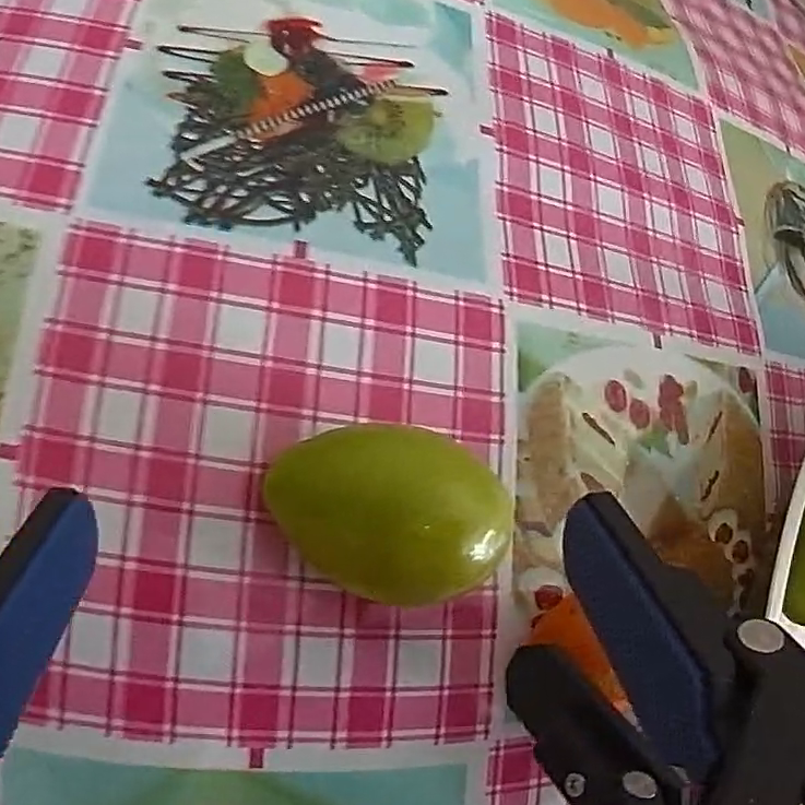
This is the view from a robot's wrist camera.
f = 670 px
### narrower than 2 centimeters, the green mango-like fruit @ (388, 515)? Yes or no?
No.

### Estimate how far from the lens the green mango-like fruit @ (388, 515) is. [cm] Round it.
13 centimeters or so.

